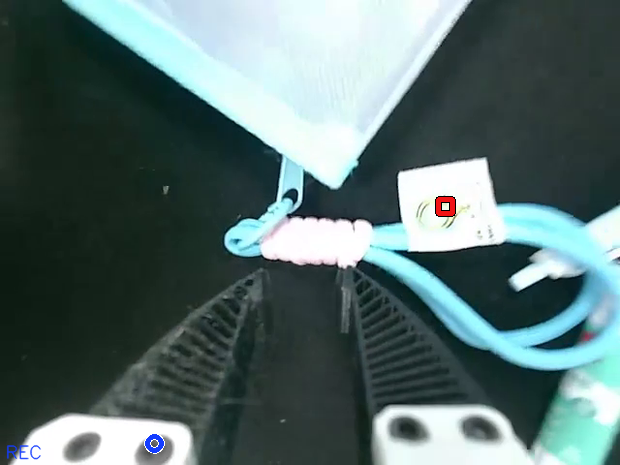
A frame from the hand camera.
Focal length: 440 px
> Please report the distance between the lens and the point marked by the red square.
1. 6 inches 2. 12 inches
1. 6 inches
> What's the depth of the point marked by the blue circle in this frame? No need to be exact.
3 inches.
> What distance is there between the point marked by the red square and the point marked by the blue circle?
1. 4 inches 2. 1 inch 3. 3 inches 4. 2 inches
1. 4 inches
